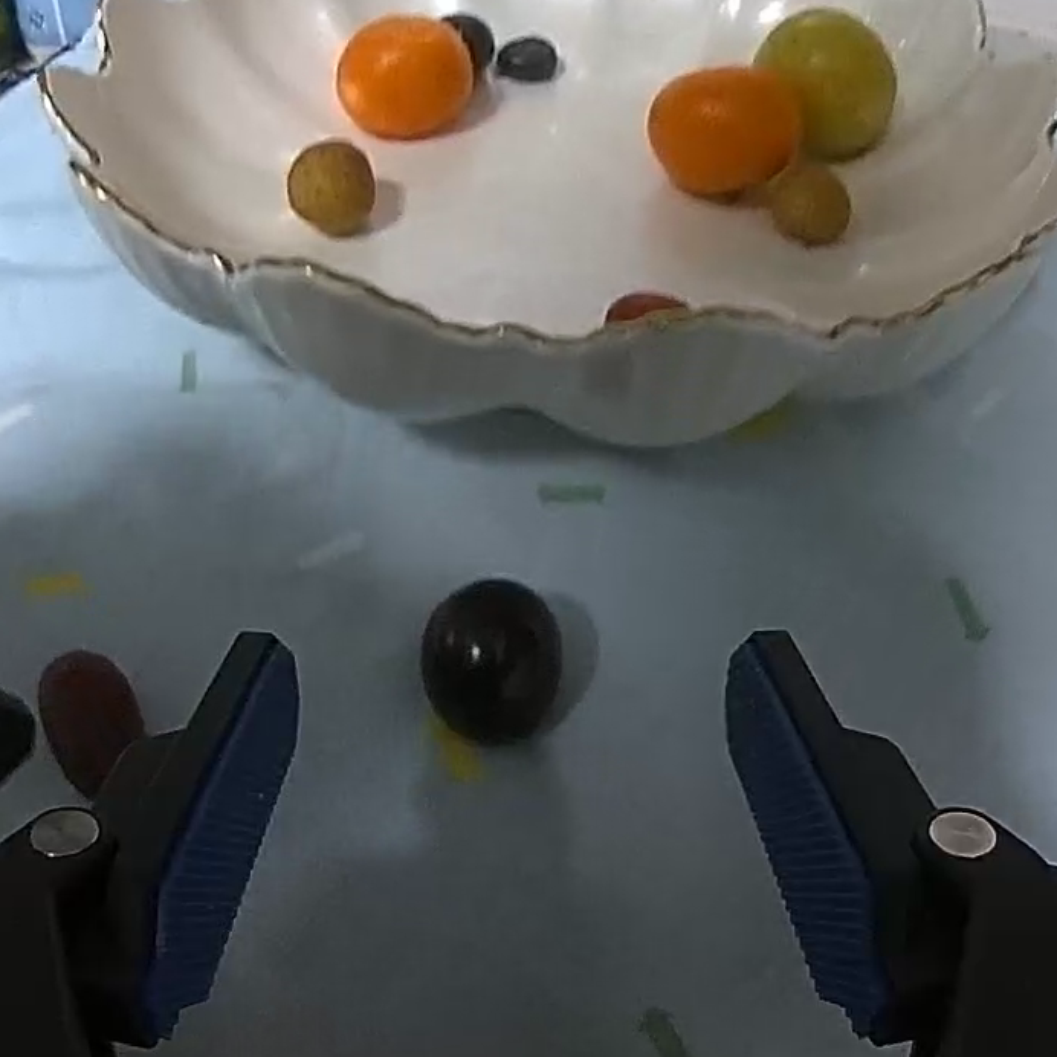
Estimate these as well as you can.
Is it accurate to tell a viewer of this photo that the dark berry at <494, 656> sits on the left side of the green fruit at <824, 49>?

yes

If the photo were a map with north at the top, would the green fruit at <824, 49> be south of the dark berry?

no

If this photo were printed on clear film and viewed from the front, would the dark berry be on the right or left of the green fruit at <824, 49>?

left

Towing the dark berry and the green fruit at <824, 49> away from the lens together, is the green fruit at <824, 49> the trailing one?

no

